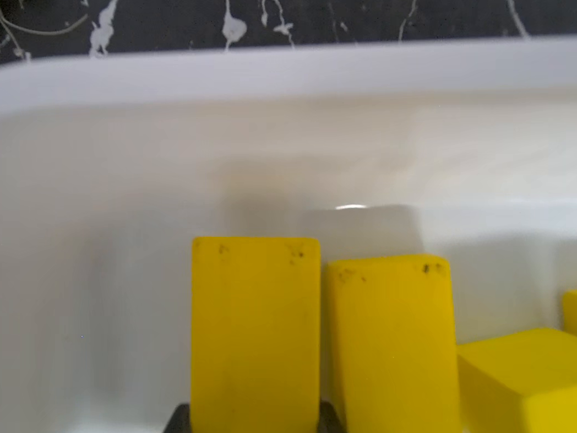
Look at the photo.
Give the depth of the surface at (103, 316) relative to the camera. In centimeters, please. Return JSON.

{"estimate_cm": 10.2}

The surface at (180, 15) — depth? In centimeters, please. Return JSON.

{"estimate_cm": 10.9}

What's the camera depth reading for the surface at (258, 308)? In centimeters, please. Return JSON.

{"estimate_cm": 8.2}

